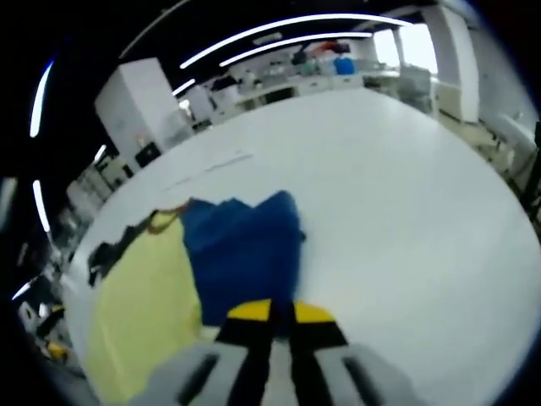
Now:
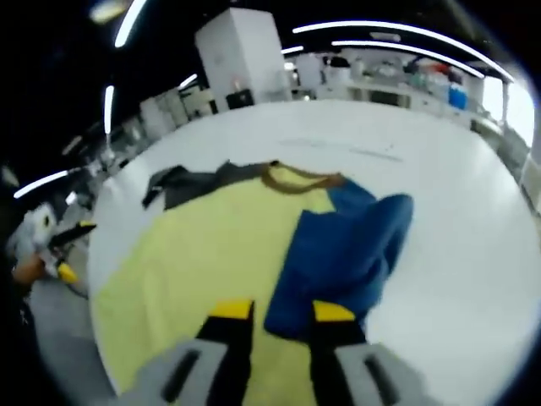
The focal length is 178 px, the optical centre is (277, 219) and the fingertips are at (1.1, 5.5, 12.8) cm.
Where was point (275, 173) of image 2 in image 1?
[154, 221]
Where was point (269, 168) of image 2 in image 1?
[150, 218]
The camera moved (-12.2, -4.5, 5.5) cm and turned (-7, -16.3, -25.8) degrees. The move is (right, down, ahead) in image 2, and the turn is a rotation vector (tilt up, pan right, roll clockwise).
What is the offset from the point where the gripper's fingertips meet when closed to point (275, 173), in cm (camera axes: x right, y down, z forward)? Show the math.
In image 1: (154, 221)
Lens distortion: too large to triangulate
Depth by eye ≈ 28.3 cm
Right of the camera = (x - centre x) · depth / focal length = (275 - 277) · 28.3 / 178 = -0.3 cm
Down from the camera = (y - centre y) · depth / focal length = (173 - 219) · 28.3 / 178 = -7.3 cm
Offset = (right, down, depth) - fingertips = (-0.3, -7.3, 28.3) - (1.1, 5.5, 12.8) = (-1.4, -12.8, 15.5) cm
Between the fingers? no
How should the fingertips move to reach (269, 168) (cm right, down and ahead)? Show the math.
In image 1: (150, 218)
Lens distortion: too large to triangulate
Depth by eye ≈ 29.7 cm
Right of the camera ≈ -1.5 cm
Down from the camera ≈ -8.7 cm
Offset = (right, down, depth) - fingertips = (-1.5, -8.7, 29.7) - (1.1, 5.5, 12.8) = (-2.6, -14.2, 16.9) cm
Between the fingers? no
